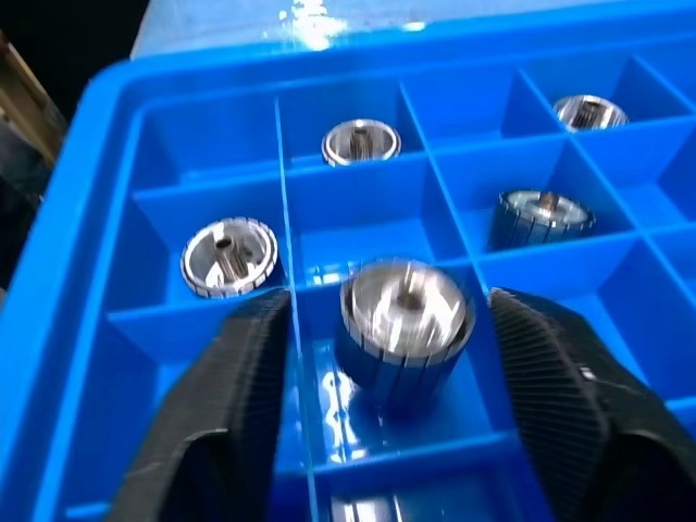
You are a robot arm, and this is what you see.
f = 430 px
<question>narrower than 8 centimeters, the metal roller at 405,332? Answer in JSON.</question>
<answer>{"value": true}</answer>
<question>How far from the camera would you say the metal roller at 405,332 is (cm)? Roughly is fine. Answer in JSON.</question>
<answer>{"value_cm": 11}</answer>
